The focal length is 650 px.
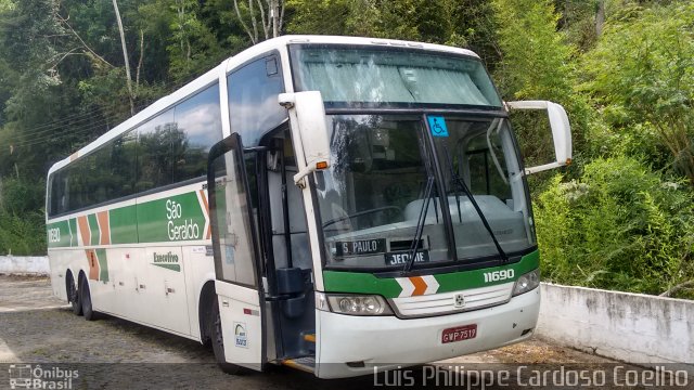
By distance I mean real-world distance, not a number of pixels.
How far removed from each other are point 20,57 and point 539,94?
25286 mm

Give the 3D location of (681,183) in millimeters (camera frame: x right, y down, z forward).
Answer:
(4669, -159, 9016)

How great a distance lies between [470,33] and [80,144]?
23.5 m

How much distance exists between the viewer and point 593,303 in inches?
298

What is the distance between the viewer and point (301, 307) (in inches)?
229

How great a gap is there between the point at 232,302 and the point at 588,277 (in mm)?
4526

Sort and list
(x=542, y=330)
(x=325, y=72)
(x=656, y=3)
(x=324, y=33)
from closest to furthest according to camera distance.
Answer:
(x=325, y=72) < (x=542, y=330) < (x=656, y=3) < (x=324, y=33)

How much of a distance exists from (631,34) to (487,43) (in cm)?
728

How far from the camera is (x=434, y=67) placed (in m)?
6.30

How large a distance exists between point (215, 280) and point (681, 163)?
22.3 feet

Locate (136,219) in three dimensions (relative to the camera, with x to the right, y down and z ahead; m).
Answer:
(-3.20, 0.37, 9.80)

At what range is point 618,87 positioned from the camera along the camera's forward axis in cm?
983

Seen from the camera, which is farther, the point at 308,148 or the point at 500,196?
the point at 500,196

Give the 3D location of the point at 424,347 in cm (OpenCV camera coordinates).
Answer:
(63, 125, 529)

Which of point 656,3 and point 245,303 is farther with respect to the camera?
point 656,3

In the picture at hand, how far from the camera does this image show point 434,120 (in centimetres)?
578

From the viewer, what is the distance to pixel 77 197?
13117mm

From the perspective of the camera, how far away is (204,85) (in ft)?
25.2

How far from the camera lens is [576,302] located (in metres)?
7.83

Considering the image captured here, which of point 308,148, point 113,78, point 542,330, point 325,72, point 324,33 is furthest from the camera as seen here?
point 113,78

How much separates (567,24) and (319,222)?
1669 cm

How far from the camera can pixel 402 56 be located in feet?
20.4

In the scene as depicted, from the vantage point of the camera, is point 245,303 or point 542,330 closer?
point 245,303
